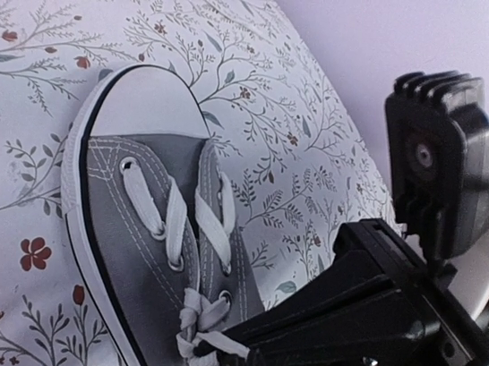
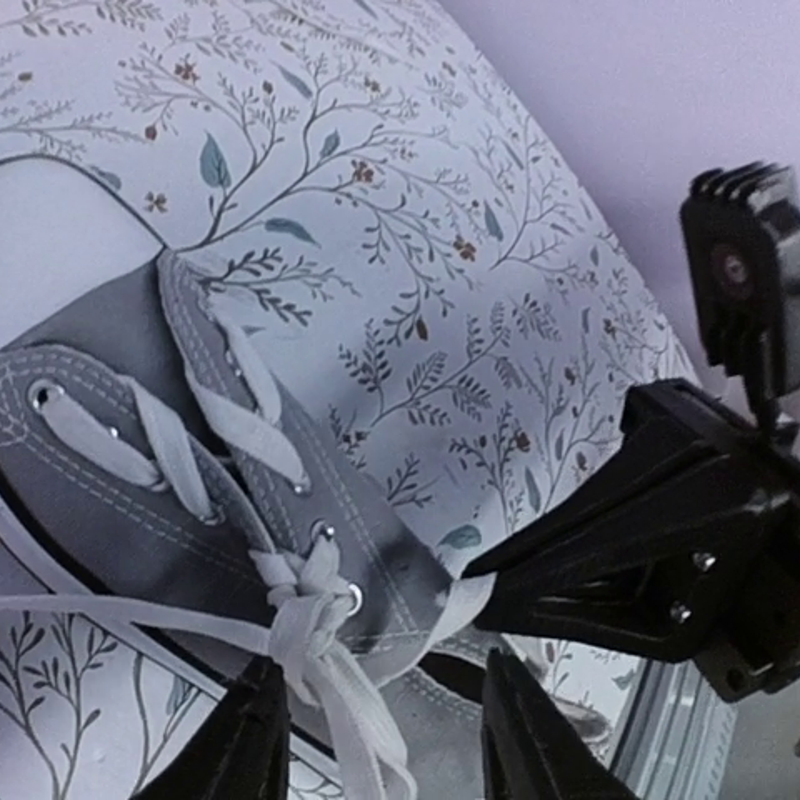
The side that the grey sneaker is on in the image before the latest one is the left.
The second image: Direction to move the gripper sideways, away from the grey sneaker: right.
